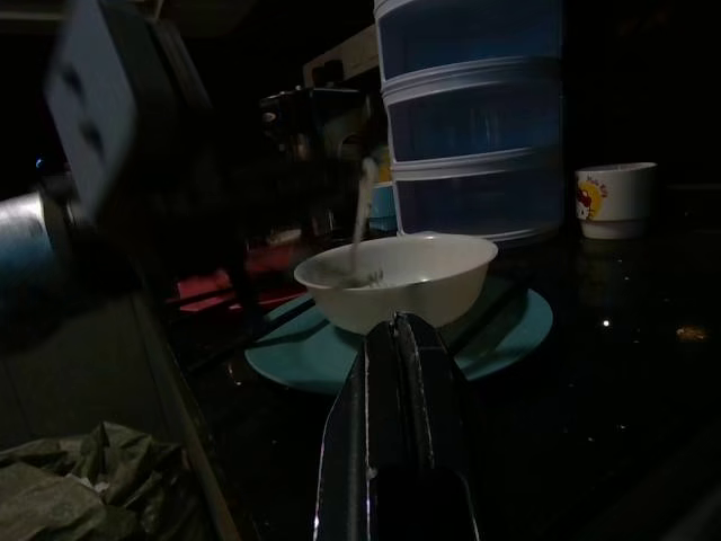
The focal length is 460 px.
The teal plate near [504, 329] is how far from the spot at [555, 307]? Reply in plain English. ~8.9 cm
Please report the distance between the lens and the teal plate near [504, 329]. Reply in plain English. 29.2 cm or so.
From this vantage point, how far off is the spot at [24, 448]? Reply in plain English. It's about 106.3 cm away.
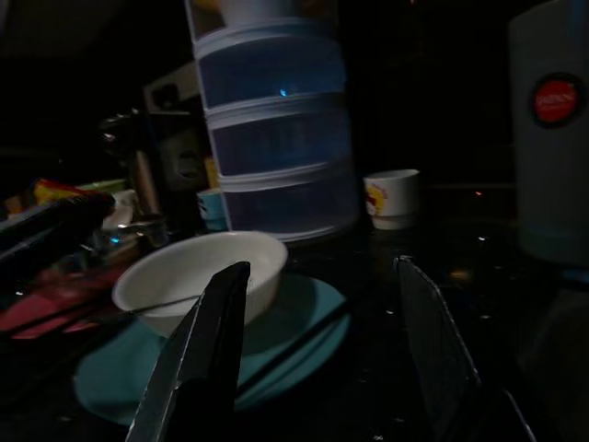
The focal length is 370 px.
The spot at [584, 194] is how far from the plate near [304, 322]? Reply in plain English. ~28.0 cm
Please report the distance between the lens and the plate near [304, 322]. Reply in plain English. 30.3 cm or so.
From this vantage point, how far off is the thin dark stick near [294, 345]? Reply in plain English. It's about 27.4 cm away.
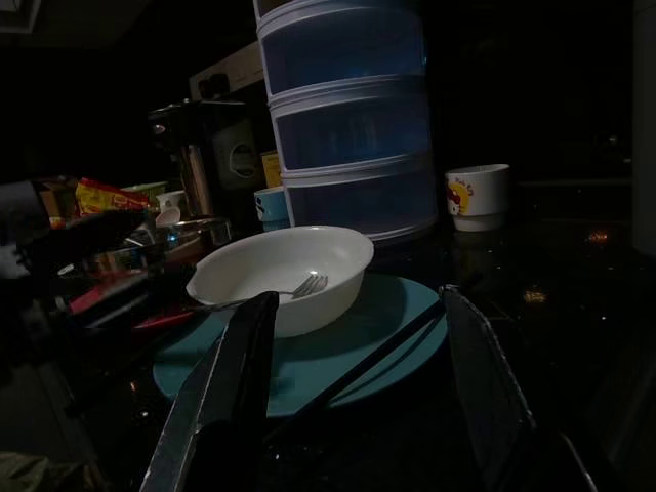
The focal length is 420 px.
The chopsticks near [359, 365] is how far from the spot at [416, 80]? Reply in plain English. ~44.3 cm
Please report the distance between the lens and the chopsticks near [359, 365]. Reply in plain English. 23.2 cm or so.
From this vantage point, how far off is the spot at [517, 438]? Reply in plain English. It's about 6.8 cm away.
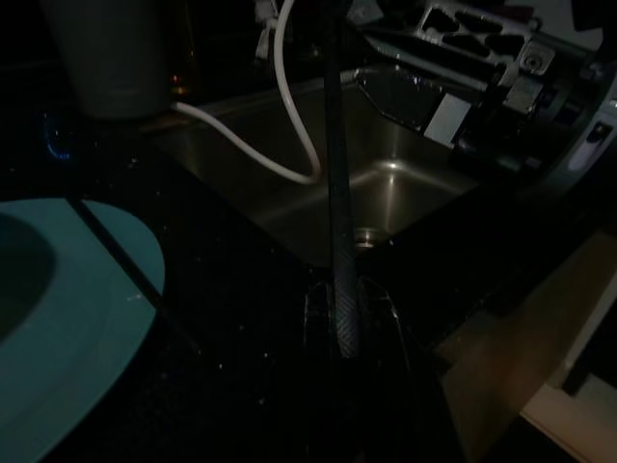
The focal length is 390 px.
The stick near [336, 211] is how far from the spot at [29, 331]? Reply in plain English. ~16.8 cm
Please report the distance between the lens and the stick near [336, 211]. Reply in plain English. 10.7 cm or so.
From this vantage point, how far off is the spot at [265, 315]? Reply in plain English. It's about 19.5 cm away.
